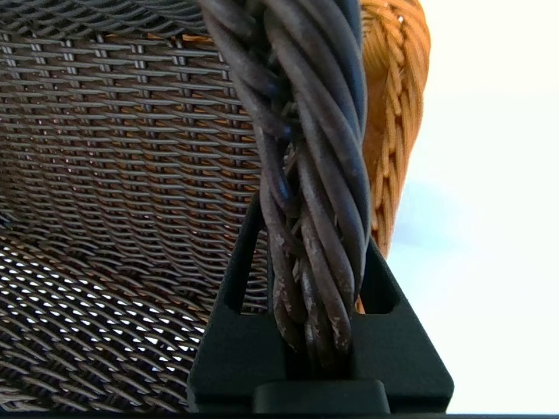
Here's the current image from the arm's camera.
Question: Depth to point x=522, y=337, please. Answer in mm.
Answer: 300mm

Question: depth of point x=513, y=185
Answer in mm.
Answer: 274mm

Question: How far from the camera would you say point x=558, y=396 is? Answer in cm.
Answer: 30.3cm

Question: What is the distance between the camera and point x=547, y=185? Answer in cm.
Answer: 26.7cm

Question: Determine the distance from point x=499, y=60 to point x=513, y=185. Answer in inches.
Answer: 3.4in

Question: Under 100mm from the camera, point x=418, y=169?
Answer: no

